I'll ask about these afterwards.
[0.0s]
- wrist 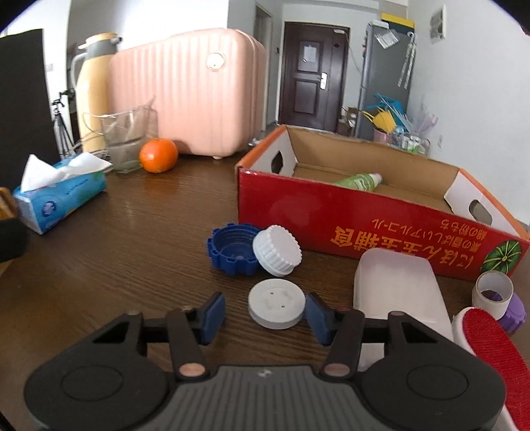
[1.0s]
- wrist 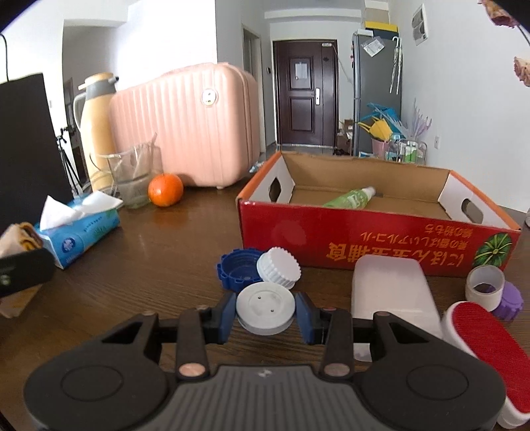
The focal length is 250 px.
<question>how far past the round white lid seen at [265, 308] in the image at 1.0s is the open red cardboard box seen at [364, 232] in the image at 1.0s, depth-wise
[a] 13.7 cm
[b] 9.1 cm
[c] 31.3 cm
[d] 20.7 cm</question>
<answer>[b]</answer>
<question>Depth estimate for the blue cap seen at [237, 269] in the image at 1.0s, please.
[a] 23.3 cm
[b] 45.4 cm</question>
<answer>[a]</answer>
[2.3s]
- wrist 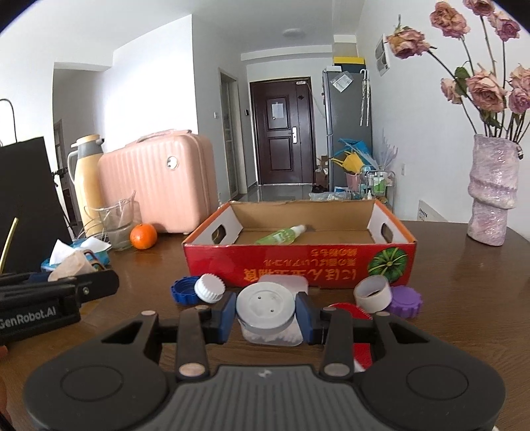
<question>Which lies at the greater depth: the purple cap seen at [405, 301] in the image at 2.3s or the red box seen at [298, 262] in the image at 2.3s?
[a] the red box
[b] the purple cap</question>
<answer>[a]</answer>
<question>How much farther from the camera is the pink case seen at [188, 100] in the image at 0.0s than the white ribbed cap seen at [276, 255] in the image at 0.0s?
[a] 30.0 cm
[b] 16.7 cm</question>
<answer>[b]</answer>
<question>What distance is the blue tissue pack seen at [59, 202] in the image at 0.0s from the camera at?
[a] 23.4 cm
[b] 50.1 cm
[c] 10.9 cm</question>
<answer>[a]</answer>
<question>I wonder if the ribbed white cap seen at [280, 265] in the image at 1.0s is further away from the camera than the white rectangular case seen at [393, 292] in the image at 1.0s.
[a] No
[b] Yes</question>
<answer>[b]</answer>
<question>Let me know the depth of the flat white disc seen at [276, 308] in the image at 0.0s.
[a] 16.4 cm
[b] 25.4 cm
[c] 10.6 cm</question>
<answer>[a]</answer>
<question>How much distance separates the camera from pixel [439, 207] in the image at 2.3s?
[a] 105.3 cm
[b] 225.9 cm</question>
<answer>[a]</answer>
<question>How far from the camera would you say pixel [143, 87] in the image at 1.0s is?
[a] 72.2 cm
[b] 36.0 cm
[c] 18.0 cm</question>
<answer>[b]</answer>
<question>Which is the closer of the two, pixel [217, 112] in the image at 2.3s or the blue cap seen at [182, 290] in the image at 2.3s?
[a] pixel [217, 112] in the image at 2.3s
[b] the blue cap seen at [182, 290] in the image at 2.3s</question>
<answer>[b]</answer>
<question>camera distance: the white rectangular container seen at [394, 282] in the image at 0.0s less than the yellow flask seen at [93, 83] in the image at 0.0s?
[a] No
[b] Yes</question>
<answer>[b]</answer>
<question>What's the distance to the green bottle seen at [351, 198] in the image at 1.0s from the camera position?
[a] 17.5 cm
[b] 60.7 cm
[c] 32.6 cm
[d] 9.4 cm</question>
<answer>[c]</answer>
